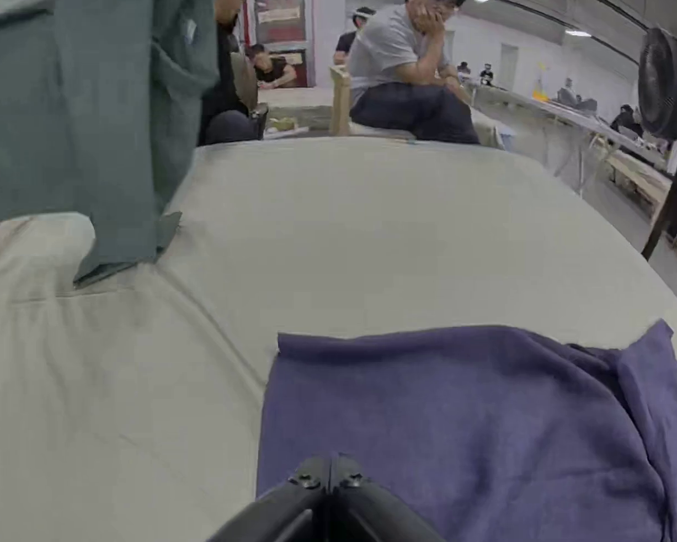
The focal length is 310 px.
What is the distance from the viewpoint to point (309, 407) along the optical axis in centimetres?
25.5

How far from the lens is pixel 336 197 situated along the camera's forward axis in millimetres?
588

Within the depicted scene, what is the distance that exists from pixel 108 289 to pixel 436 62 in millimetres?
1278

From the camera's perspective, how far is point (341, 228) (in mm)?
496

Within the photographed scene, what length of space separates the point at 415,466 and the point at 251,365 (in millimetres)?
181

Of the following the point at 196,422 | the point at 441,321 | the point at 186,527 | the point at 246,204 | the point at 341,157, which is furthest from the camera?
the point at 341,157

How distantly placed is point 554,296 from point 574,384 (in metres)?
0.177

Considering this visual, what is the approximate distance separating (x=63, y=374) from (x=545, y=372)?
550 millimetres

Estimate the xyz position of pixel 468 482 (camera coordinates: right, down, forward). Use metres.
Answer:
(0.108, 0.164, 0.197)

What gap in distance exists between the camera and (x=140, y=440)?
0.220 metres

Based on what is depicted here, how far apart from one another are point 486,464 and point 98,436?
36.4 centimetres

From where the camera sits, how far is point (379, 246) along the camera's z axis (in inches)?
18.07

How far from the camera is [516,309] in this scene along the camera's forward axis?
0.365 m

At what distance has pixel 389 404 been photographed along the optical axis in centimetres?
25.7

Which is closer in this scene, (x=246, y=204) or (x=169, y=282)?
(x=169, y=282)

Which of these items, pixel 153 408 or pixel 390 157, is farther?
pixel 390 157

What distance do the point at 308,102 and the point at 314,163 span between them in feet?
4.261

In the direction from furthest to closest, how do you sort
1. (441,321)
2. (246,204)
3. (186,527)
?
(246,204) → (441,321) → (186,527)

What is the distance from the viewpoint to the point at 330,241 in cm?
46.7

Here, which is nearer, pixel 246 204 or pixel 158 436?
pixel 158 436

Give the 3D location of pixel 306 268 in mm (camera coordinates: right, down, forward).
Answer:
(-42, -4, 414)

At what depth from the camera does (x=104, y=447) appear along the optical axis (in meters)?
0.209

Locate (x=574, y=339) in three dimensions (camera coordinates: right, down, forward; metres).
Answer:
(0.309, 0.075, 0.330)
